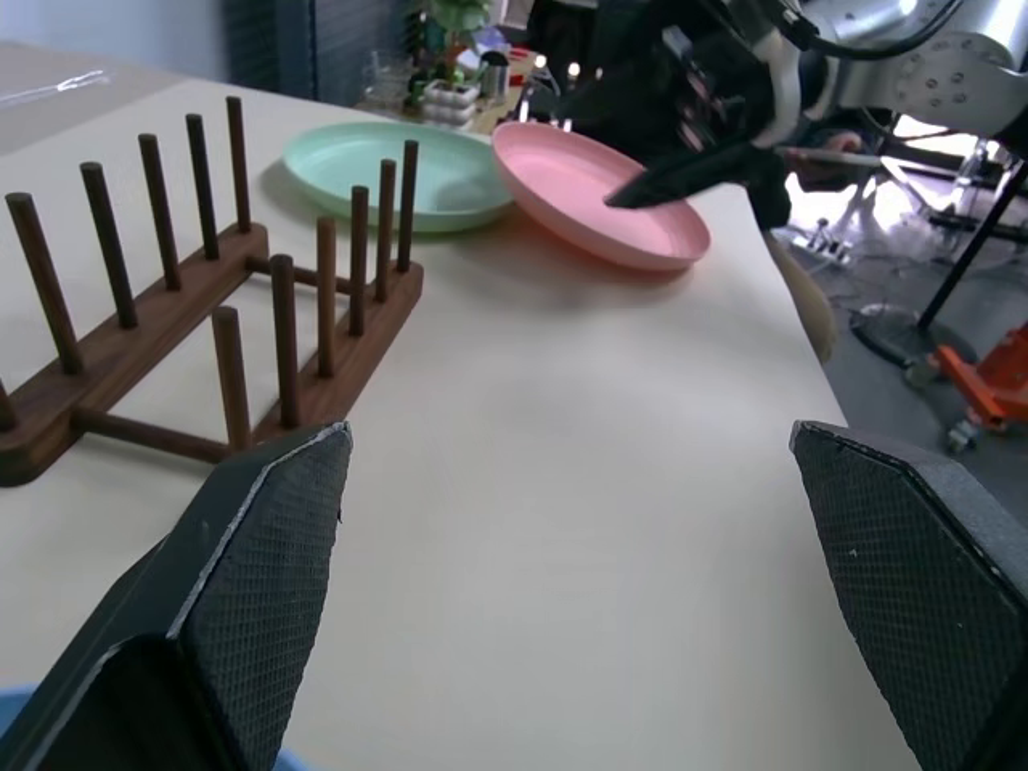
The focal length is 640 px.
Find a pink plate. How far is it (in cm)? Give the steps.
Location: (558, 172)
Endpoints: (494, 147), (704, 252)
Apparent size = √((704 - 494)² + (252 - 147)²) = 235 px
Actual size ≈ 18.6 cm
Distance = focal length · actual size / apparent size = 640 · 18.6 / 235 = 50.7 cm
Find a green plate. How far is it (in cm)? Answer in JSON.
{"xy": [461, 193], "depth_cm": 51.2}
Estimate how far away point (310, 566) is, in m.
0.084
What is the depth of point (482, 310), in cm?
39.5
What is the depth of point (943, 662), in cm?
6.8
